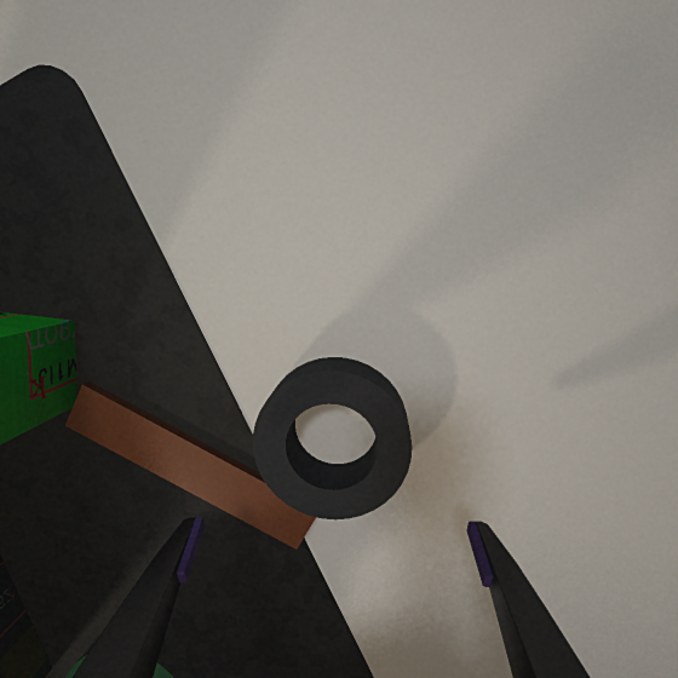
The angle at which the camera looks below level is 78°.
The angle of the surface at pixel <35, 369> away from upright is 0°.
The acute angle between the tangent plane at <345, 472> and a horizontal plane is 90°.
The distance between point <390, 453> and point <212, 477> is 7.3 centimetres.
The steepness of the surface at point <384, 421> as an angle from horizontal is 0°.
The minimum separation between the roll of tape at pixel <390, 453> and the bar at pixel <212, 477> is 0.5 centimetres.
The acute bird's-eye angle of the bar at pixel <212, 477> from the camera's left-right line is 29°.
